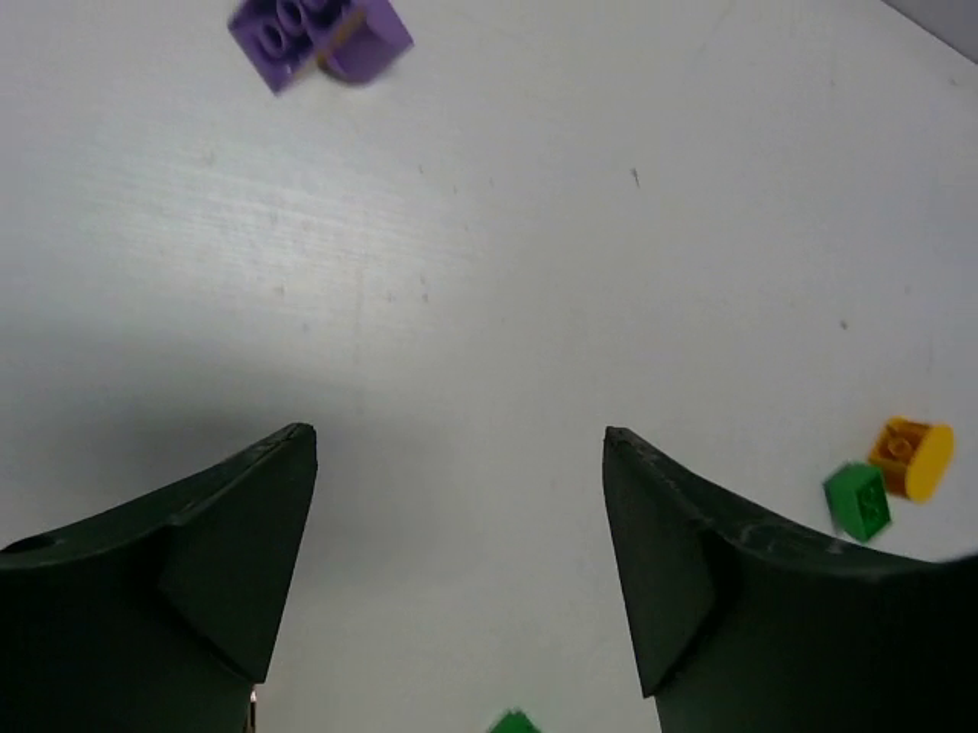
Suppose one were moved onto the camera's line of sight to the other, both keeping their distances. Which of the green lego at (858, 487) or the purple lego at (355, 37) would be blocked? the green lego
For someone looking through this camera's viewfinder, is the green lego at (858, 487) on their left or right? right
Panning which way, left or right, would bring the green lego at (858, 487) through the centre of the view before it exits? right
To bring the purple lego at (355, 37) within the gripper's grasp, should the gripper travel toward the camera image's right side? no
